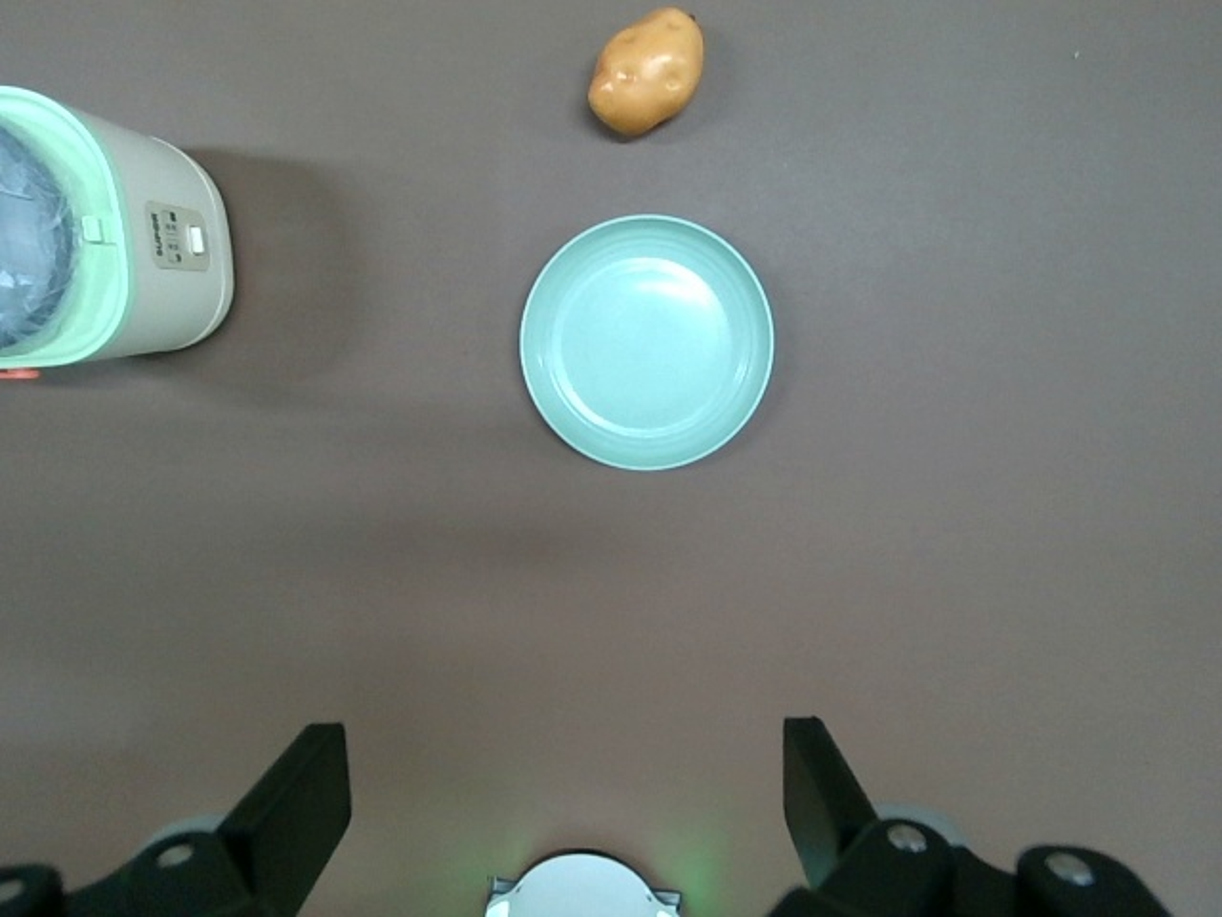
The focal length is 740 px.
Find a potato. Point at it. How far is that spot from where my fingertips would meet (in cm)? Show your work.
Where the fingertips would meet: at (573, 712), depth ≈ 15.5 cm
Potato: at (646, 71), depth ≈ 50.2 cm
Forward = object depth - fingertip depth = 50.2 - 15.5 = 34.7 cm
Right of the fingertips ≈ 2.8 cm
Down from the fingertips ≈ -32.0 cm
Straight-line distance = √(forward² + right² + down²) = √(34.7² + 2.8² + (-32.0)²) = 47.3 cm
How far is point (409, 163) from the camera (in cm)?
57.1
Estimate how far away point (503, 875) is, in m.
0.703
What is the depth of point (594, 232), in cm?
55.7
